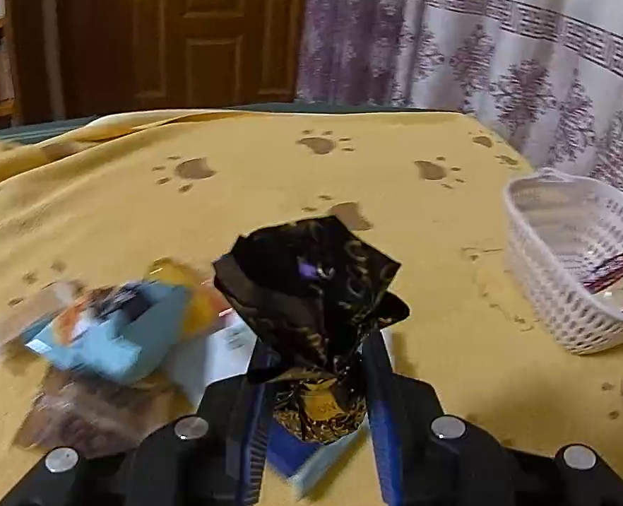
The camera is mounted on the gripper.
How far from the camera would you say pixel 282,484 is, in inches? 7.9 in
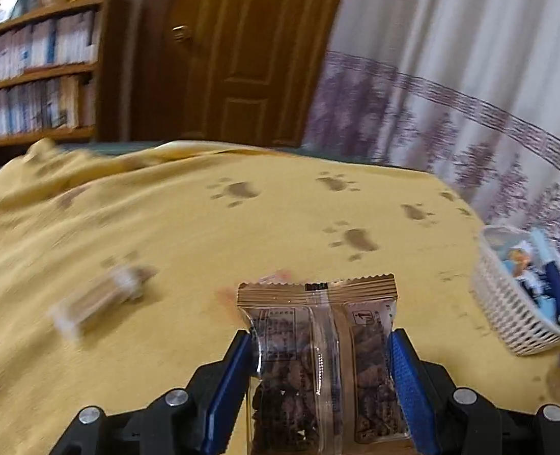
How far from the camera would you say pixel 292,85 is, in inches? 49.7 in
